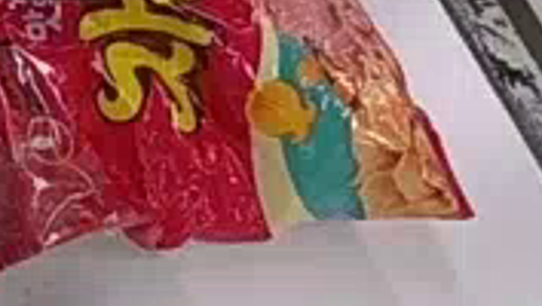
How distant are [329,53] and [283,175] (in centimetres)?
5.4

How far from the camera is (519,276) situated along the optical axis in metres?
0.39

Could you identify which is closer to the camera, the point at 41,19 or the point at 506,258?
the point at 41,19

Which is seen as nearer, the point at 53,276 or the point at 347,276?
the point at 53,276

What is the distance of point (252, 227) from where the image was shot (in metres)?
0.27

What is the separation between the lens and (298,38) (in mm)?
269

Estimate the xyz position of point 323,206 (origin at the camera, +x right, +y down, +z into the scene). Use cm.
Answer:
(2.3, 2.3, 28.4)

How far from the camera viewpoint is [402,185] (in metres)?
0.29

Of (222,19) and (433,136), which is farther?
(433,136)

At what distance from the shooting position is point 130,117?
0.24m

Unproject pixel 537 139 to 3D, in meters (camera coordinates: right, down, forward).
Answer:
(0.949, -0.050, 2.269)

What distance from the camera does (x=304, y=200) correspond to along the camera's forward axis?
278 mm

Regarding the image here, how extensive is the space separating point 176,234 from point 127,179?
30 millimetres

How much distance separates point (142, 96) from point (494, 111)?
1.065 ft

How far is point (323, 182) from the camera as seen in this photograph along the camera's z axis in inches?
10.85

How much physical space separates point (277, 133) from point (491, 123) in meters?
0.27

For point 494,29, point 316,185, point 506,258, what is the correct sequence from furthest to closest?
point 494,29
point 506,258
point 316,185

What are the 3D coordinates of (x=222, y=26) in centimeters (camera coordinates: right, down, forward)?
(-1.7, -4.7, 25.2)

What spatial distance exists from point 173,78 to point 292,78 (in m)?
0.04

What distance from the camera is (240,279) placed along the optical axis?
0.28 m

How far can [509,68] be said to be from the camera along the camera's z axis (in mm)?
2442

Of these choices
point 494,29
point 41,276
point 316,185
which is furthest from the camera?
point 494,29

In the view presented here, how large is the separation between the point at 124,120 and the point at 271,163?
60 mm
